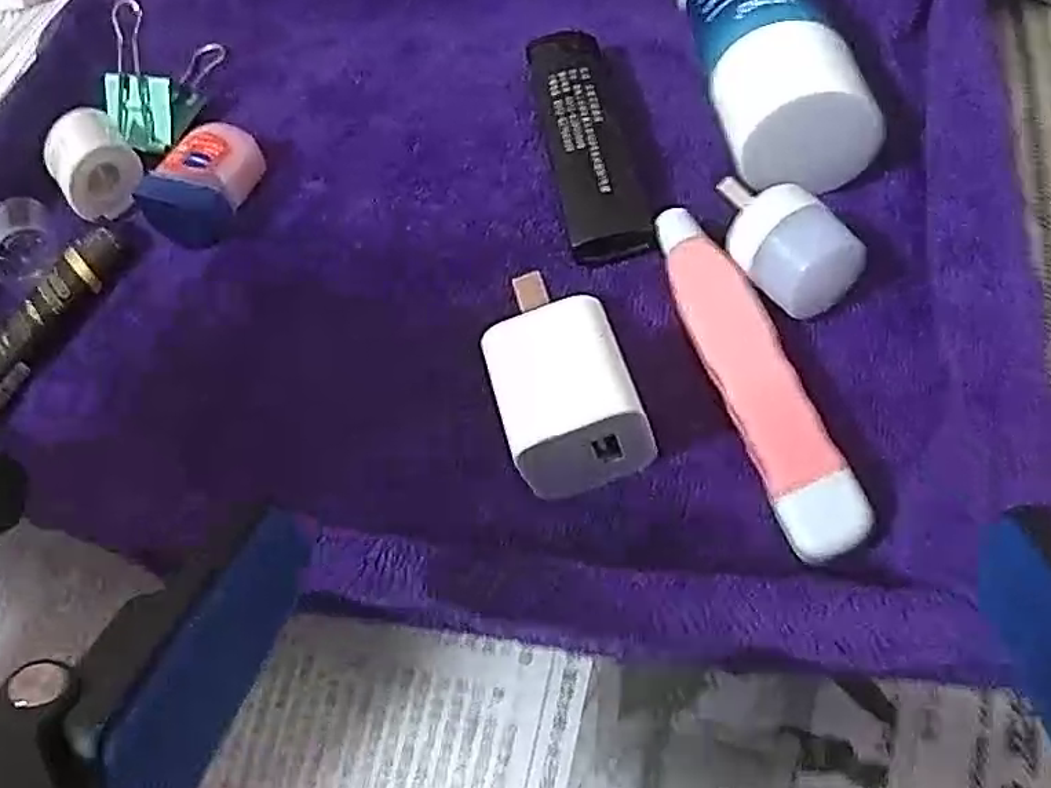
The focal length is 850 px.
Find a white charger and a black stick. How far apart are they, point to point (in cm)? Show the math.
White charger: pixel (568, 396), depth ≈ 15.6 cm
Black stick: pixel (586, 148), depth ≈ 21.3 cm
Offset in the image plane ≈ 5.4 cm
Depth offset = 21.3 − 15.6 = 5.7 cm
Distance = √(offset in the image plane² + depth offset²) = √(5.4² + 5.7²) = 7.9 cm
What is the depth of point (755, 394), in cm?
16.6
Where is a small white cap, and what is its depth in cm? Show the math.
Location: (795, 244)
Edges: (752, 204), (841, 299)
Span in the image = √((841 − 752)² + (299 − 204)²) = 130 px
Real span ≈ 2.9 cm
Depth = focal length × real span / span in the image = 850 × 2.9 / 130 = 19.0 cm
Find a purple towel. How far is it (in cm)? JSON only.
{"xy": [379, 106], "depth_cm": 25.3}
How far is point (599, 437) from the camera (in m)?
0.16
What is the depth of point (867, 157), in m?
0.20
